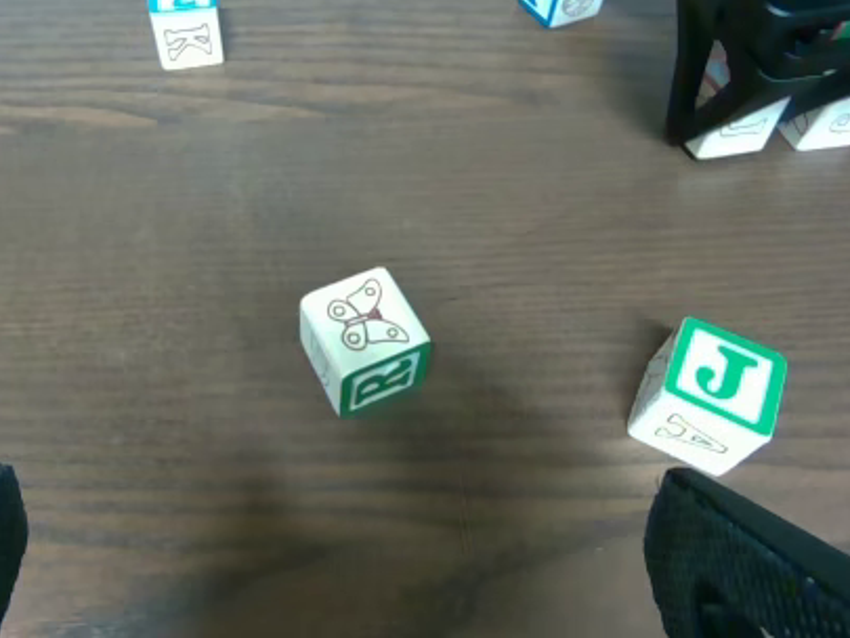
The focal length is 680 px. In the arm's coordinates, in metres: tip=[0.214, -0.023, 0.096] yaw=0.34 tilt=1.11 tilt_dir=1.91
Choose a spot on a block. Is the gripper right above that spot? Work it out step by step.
Block: pixel (364, 336)
Going straight down, the gripper lands at: (322, 635)
Offset right in the picture ≈ 0.011 m
Offset up in the picture ≈ 0.073 m
Picture right, in the arm's axes = (cos(yaw), sin(yaw)) = (cos(0.34), sin(0.34)) = (0.943, 0.333)
Picture up, in the arm's axes = (-sin(yaw), cos(yaw)) = (-0.333, 0.943)
Move = offset right × picture right + offset up × picture up = 0.011 × (0.943, 0.333) + 0.073 × (-0.333, 0.943) = (-0.014, 0.073) m
Target = tip + move = (0.214, -0.023) + (-0.014, 0.073) = (0.200, 0.050) m
Length of the move = √((-0.014)² + 0.073²) = 0.074 m
Lined up (within 0.02 m)? 0.074 ≥ 0.02, so no
